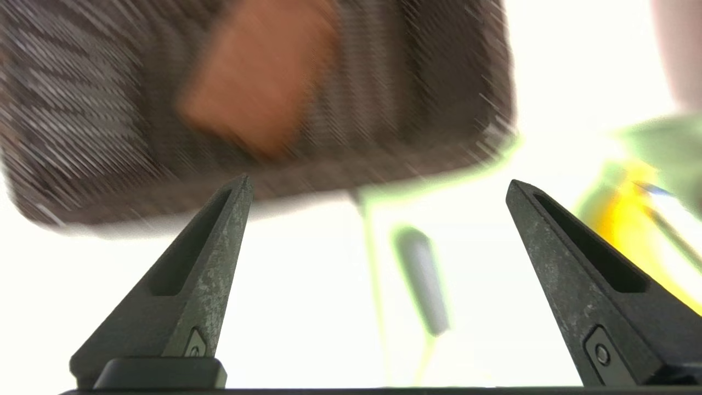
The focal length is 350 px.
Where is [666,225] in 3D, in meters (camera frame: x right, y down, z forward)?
(0.258, 0.021, 0.285)

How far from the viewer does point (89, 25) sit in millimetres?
264

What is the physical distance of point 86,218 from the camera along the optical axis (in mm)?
201

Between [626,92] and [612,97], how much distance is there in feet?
0.043

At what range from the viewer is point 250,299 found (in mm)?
294

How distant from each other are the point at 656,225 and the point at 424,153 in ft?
0.766

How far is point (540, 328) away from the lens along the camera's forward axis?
28.6cm

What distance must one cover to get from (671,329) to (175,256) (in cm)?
10.5

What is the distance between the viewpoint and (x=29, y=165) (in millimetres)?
207

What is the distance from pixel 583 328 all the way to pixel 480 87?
0.163 metres

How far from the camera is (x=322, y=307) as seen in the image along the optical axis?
292 millimetres

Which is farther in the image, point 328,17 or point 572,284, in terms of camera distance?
point 328,17

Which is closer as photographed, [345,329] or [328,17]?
[328,17]

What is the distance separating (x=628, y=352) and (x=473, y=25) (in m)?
0.197

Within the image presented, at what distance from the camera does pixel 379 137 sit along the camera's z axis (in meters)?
0.292

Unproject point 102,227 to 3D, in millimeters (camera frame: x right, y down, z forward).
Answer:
(-144, 16, 204)

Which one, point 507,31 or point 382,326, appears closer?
point 507,31

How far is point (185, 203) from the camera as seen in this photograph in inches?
8.05

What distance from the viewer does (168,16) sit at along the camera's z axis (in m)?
0.295

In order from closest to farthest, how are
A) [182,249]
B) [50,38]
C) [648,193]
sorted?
[182,249], [50,38], [648,193]

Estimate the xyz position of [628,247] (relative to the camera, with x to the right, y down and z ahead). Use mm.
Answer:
(206, 35, 259)

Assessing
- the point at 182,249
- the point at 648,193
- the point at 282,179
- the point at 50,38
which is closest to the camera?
the point at 182,249

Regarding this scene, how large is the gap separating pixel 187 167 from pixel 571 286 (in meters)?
0.285
